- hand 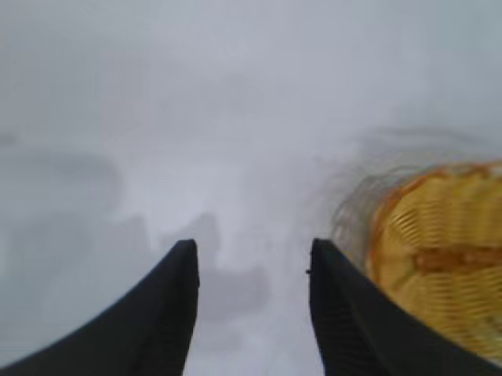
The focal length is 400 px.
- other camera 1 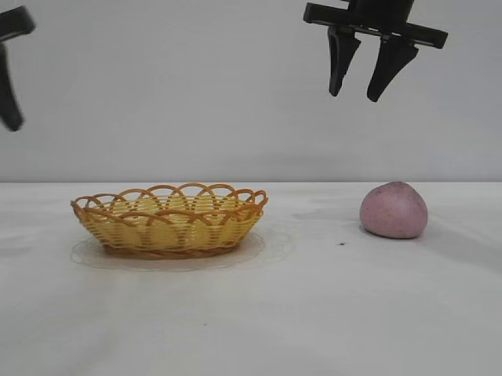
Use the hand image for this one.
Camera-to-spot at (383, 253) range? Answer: Approx. 10.1 in
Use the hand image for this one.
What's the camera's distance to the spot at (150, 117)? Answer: Approx. 9.0 in
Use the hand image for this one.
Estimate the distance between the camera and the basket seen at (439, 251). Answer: Approx. 10.7 in
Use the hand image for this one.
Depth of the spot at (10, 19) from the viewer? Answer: Approx. 8.3 in
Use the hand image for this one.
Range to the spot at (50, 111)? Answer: Approx. 8.3 in
